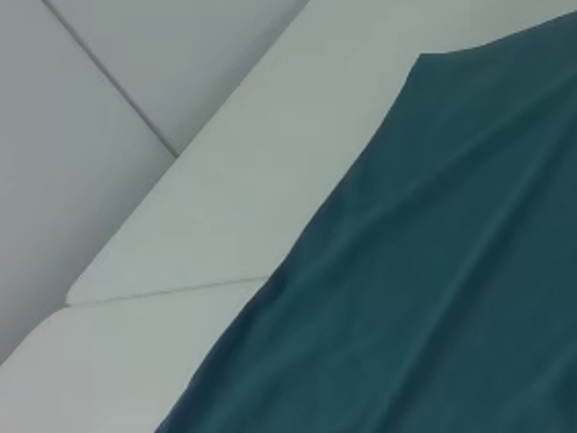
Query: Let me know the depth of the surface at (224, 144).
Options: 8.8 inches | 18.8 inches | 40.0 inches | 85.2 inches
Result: 40.0 inches
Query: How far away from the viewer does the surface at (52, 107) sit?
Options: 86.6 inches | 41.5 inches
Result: 41.5 inches
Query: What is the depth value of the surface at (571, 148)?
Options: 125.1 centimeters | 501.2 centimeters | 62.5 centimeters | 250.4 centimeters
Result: 62.5 centimeters
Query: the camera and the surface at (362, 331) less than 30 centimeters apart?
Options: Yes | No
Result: No
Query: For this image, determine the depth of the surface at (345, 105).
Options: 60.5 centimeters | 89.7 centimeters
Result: 89.7 centimeters
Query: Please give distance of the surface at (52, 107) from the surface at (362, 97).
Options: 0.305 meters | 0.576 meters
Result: 0.305 meters
